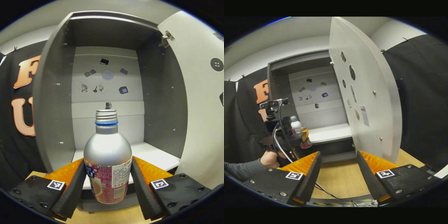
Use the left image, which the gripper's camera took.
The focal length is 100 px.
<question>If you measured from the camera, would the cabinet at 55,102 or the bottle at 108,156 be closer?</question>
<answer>The bottle.</answer>
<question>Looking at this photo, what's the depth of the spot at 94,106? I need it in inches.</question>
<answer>18.4 in.</answer>
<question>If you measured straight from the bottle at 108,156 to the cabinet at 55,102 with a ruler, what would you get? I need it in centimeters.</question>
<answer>19.6 cm.</answer>
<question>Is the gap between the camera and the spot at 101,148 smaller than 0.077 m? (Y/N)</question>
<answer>N.</answer>
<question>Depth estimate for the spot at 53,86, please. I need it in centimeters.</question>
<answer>20.0 cm.</answer>
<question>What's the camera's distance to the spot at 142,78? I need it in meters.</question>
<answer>0.512 m.</answer>
